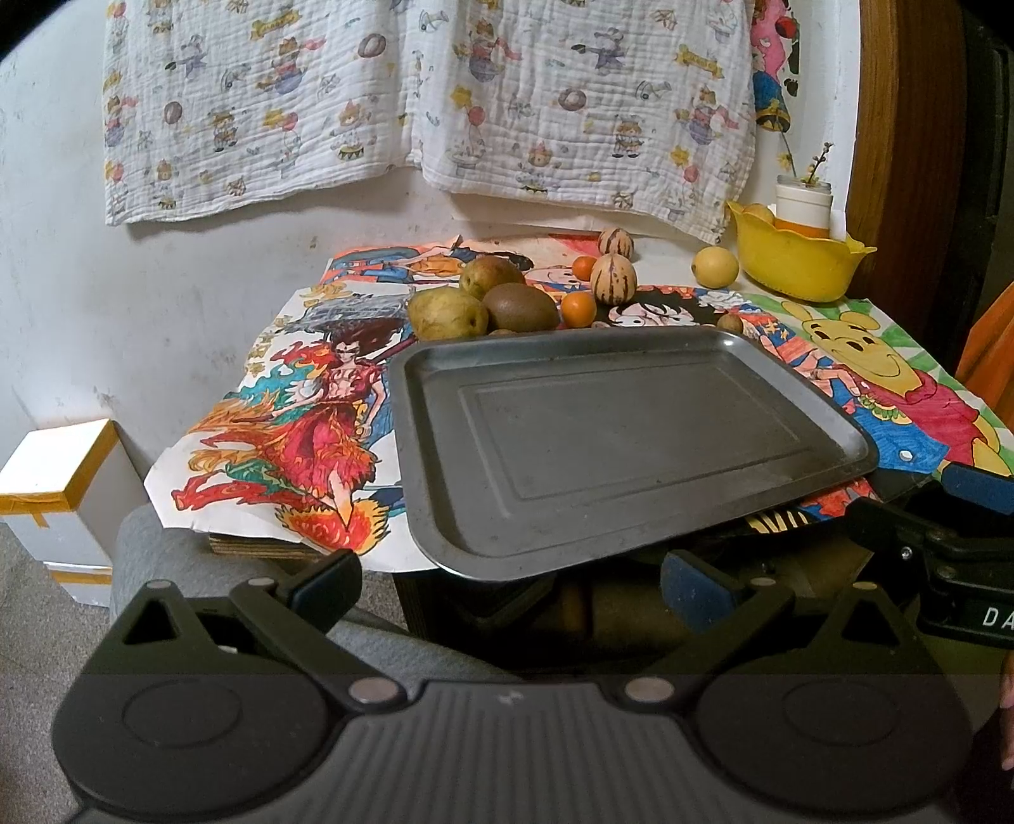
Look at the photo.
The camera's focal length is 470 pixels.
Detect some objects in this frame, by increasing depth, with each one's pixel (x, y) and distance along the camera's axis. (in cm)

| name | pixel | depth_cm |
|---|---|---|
| gray metal tray | [521, 456] | 26.2 |
| colorful anime poster | [303, 449] | 27.7 |
| small orange fruit | [578, 309] | 40.6 |
| round yellow fruit | [613, 281] | 44.8 |
| white jar | [804, 208] | 46.8 |
| yellow plastic bowl | [786, 262] | 49.5 |
| round yellow fruit | [713, 267] | 51.8 |
| small orange fruit | [582, 267] | 52.4 |
| round yellow fruit | [615, 241] | 58.6 |

